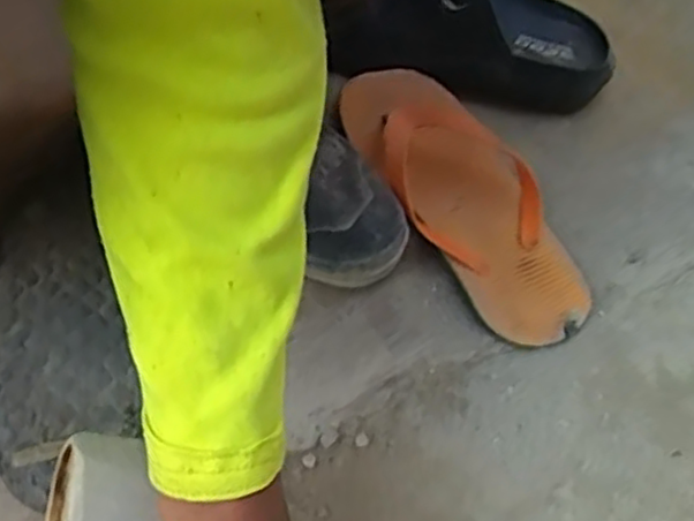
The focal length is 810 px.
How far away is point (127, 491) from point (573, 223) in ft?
1.215

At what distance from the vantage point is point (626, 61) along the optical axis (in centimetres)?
68.2

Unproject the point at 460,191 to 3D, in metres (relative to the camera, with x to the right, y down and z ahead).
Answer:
(0.078, -0.047, 0.557)

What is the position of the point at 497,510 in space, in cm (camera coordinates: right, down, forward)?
(8.1, 13.4, 43.5)

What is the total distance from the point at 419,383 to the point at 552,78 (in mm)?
257

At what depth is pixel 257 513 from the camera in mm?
291

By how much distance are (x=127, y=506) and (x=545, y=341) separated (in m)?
0.289

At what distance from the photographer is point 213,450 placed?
27.8cm

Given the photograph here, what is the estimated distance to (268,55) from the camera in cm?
26.4

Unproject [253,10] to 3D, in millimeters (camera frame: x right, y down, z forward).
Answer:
(-29, -78, 254)

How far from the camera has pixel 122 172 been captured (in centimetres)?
26.8

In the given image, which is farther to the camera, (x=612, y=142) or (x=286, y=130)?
(x=612, y=142)

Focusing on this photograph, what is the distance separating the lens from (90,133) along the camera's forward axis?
11.01 inches

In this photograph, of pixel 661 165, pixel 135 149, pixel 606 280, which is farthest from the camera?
pixel 661 165

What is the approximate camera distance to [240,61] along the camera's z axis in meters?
0.261

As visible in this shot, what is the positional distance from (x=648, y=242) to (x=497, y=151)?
125 mm

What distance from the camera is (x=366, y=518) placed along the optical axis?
0.428 m

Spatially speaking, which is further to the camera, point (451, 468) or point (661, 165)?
point (661, 165)

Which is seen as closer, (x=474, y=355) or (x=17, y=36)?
(x=474, y=355)

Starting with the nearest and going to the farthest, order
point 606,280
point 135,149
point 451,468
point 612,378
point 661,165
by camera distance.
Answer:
point 135,149, point 451,468, point 612,378, point 606,280, point 661,165

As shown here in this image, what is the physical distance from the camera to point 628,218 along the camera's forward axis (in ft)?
1.887

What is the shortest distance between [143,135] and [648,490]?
33.7 centimetres

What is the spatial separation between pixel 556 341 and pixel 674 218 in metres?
0.163
